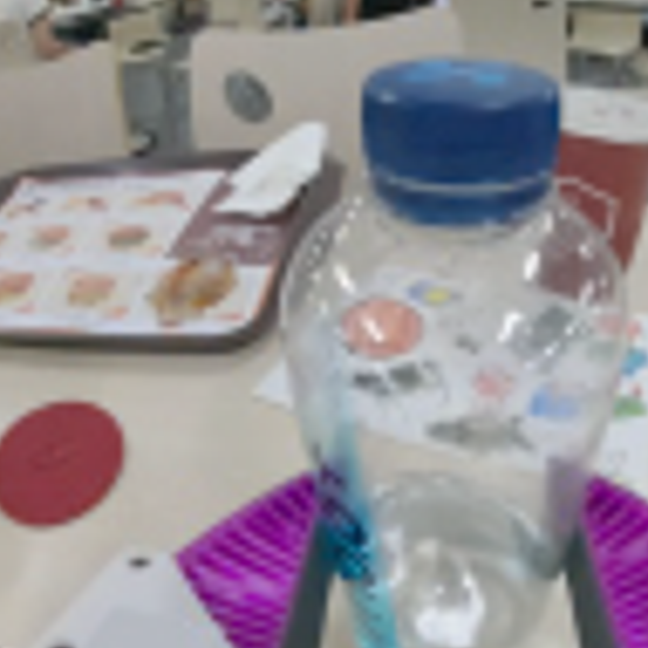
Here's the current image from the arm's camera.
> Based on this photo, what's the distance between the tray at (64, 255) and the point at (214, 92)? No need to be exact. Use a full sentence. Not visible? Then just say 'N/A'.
The 3D distance between the tray at (64, 255) and the point at (214, 92) comes to 0.31 m.
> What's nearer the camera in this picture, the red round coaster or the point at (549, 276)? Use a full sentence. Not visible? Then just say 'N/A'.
Of the red round coaster and the point at (549, 276), the one in front from the camera's view is the point at (549, 276).
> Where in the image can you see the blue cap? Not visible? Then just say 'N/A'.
(460, 139)
